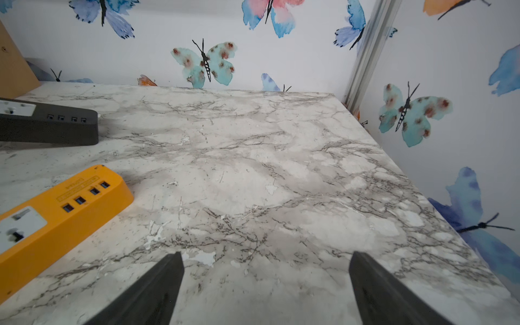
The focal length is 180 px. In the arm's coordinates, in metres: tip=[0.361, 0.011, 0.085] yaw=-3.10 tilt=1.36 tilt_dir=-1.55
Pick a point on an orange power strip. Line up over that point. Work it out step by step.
Orange power strip: at (49, 224)
Where the gripper would land: (252, 312)
Gap right in the picture ≈ -0.174 m
Gap up in the picture ≈ 0.044 m
Picture right, in the arm's axes = (cos(yaw), sin(yaw)) = (cos(-3.10), sin(-3.10)) = (-0.999, -0.042)
Picture up, in the arm's axes = (-sin(yaw), cos(yaw)) = (0.042, -0.999)
Move = gap right × picture right + gap up × picture up = -0.174 × (-0.999, -0.042) + 0.044 × (0.042, -0.999) = (0.176, -0.037) m
New position = tip + move = (0.361, 0.011) + (0.176, -0.037) = (0.537, -0.026) m
Length of the move = √(0.176² + (-0.037)²) = 0.180 m
Lined up before moving (within 0.02 m)? 0.180 ≥ 0.02, so no
